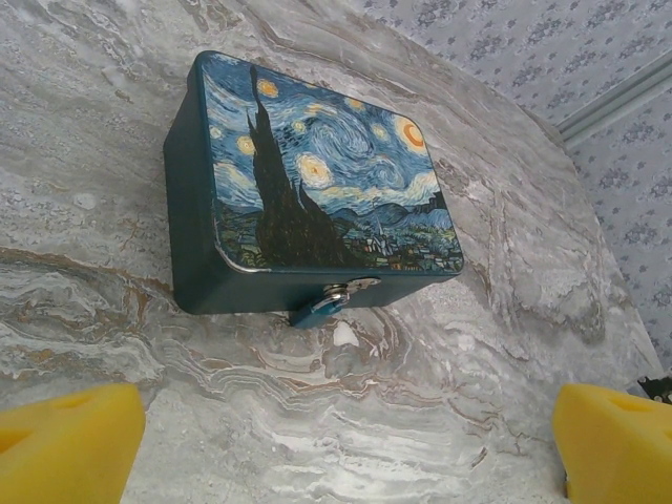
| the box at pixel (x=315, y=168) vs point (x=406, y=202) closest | The box at pixel (x=315, y=168) |
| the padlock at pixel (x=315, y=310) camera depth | 9.9 in |
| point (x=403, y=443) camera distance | 11.1 in |
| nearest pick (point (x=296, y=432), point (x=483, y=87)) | Point (x=296, y=432) |
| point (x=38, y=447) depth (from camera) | 2.5 in |
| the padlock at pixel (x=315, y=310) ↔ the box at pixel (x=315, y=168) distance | 3.3 in |
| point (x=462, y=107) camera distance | 22.2 in |
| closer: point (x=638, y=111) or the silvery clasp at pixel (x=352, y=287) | The silvery clasp at pixel (x=352, y=287) |
